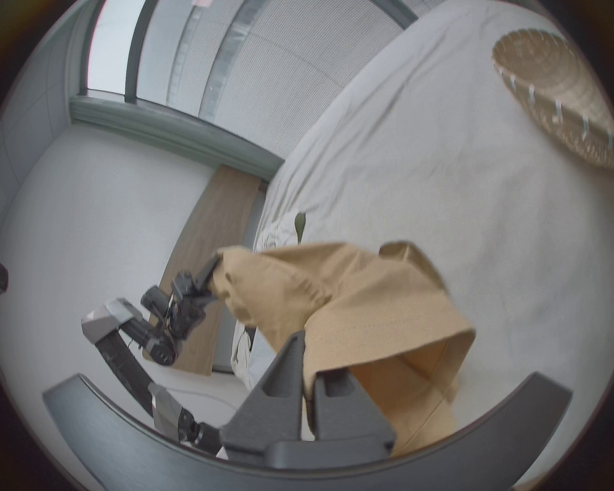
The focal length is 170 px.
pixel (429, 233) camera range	195 mm
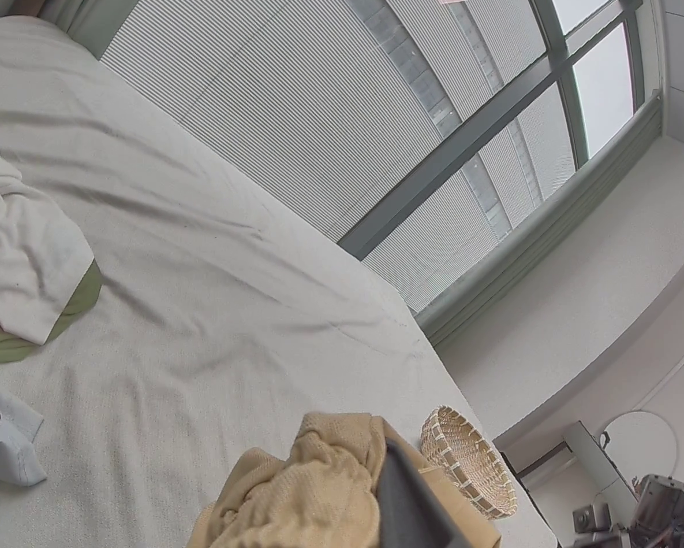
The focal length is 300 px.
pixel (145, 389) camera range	249 mm
